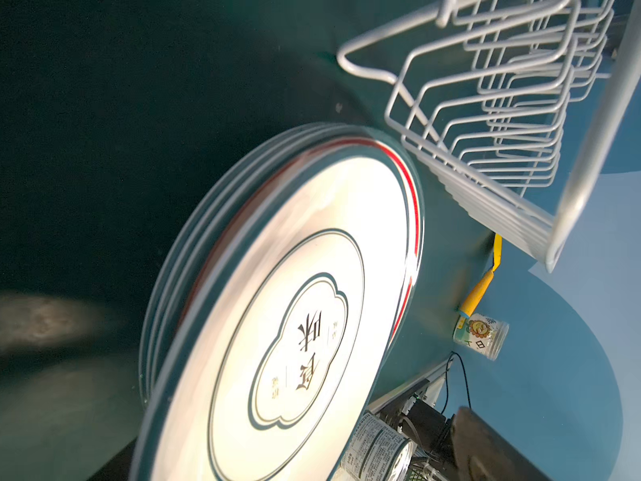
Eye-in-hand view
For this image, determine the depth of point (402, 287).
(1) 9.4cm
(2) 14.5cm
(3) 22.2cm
(3)
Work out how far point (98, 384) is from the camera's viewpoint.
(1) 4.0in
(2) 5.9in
(1)
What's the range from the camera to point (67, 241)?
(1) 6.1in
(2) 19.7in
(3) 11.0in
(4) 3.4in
(4)
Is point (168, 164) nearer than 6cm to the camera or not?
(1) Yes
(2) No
(2)
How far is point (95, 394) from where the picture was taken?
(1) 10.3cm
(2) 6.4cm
(1)
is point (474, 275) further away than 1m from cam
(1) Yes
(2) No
(2)
